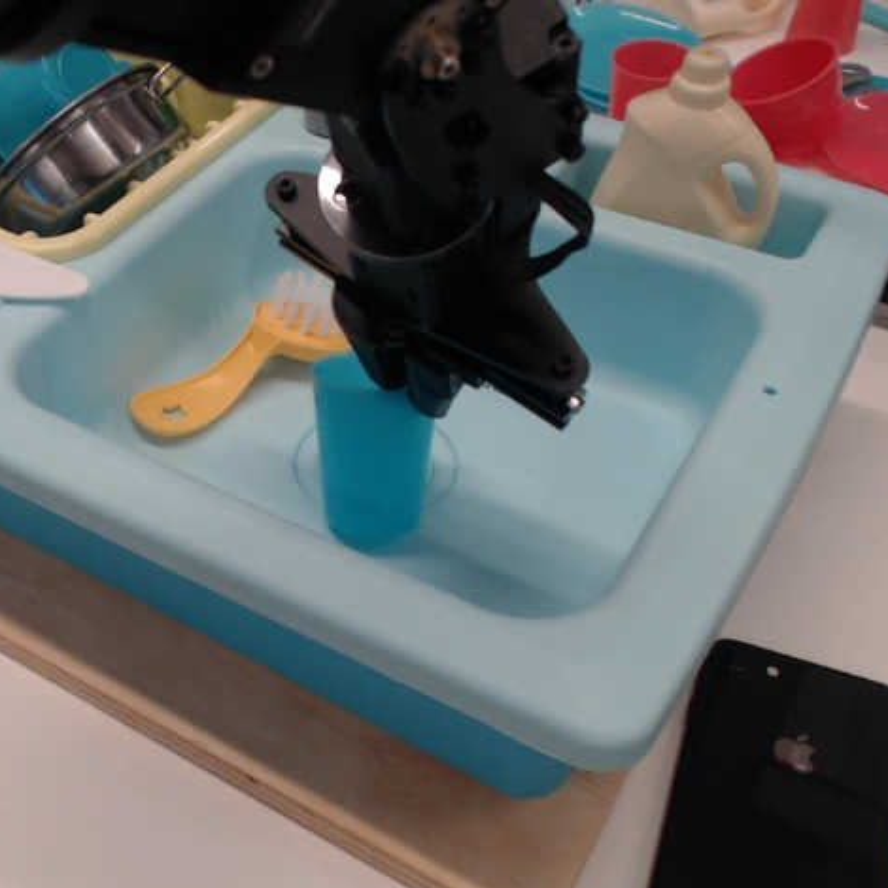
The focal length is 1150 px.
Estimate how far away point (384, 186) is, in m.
0.234
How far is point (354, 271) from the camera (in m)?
0.304
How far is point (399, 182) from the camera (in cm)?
23.1
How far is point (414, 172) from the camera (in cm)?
21.7
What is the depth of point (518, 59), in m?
0.225
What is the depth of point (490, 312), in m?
0.294
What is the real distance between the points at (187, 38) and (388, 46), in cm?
3.4
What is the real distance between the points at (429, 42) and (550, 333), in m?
0.117
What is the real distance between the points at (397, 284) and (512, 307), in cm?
3.1
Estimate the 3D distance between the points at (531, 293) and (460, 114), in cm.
9.5
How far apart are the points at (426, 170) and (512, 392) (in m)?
0.108
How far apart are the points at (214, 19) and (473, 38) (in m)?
0.048
